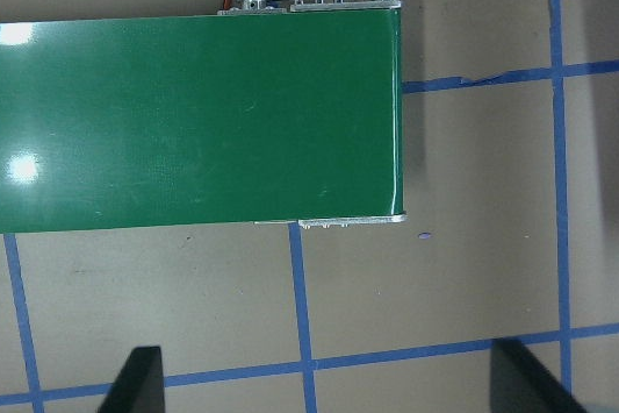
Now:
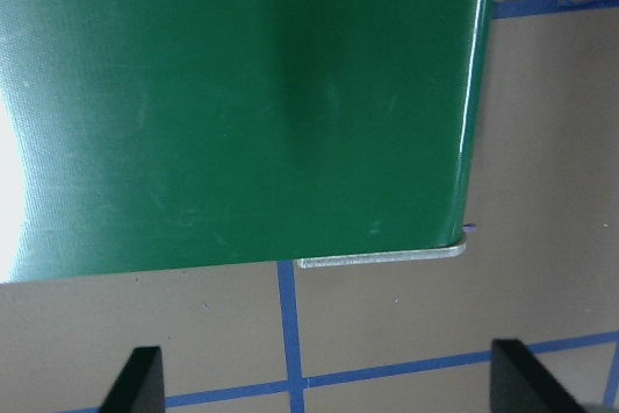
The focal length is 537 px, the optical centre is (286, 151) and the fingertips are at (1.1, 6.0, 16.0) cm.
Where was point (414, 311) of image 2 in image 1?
[393, 303]
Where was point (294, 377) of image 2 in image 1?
[306, 359]
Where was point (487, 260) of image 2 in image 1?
[443, 263]
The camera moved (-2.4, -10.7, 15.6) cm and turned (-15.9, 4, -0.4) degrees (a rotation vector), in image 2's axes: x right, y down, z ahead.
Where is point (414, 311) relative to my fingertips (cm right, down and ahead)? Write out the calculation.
In image 1: (393, 303)
Lens distortion: small
Corrected for the turn = (393, 303) rotated by (15.9, -4, 0.4) degrees = (350, 150)
Shift in y = 150 - 311 = -161 px
Pixels from centre = 150 - 151 = -1 px
Depth = (focal length * move down - pixels from centre * move ahead) / shift = (537 * (-10.7) - (-1) * 15.6) / (-161) = (-5745.9 - (-15.6)) / (-161) = -5730.3 / (-161) = 35.6 cm
Right of the camera = (x - centre x) * depth / focal length = (414 - 286) * 35.6 / 537 = 8.5 cm
Down from the camera = (y - centre y) * depth / focal length = (311 - 151) * 35.6 / 537 = 10.6 cm
From the fingertips = (right, down, depth) - fingertips = (8.5, 10.6, 35.6) - (1.1, 6.0, 16.0) = (7.4, 4.6, 19.6) cm
Between the fingers? no
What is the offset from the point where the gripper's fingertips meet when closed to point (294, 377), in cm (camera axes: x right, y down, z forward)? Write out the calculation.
In image 1: (306, 359)
Lens distortion: small
Corrected for the turn = (306, 359) rotated by (15.9, -4, 0.4) degrees = (267, 201)
Shift in y = 201 - 377 = -176 px
Pixels from centre = 201 - 151 = 50 px
Depth = (focal length * move down - pixels from centre * move ahead) / shift = (537 * (-10.7) - 50 * 15.6) / (-176) = (-5745.9 - 780) / (-176) = -6525.9 / (-176) = 37.1 cm
Right of the camera = (x - centre x) * depth / focal length = (294 - 286) * 37.1 / 537 = 0.6 cm
Down from the camera = (y - centre y) * depth / focal length = (377 - 151) * 37.1 / 537 = 15.6 cm
From the fingertips = (right, down, depth) - fingertips = (0.6, 15.6, 37.1) - (1.1, 6.0, 16.0) = (-0.5, 9.6, 21.1) cm
Between the fingers? no
